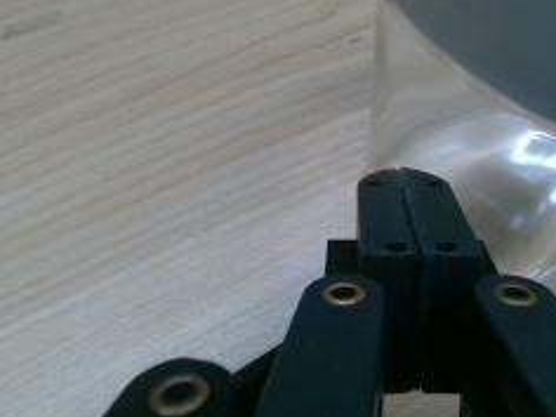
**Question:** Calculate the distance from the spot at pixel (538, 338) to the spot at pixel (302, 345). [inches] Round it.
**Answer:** 1 in

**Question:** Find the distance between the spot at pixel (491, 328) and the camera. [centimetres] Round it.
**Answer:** 7 cm

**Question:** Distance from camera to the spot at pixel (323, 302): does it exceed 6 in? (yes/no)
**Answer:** No

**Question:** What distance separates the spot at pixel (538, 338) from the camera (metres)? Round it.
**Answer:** 0.06 m

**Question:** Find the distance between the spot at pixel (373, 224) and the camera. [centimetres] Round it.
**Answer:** 9 cm

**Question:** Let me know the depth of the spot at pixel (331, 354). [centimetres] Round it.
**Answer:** 6 cm

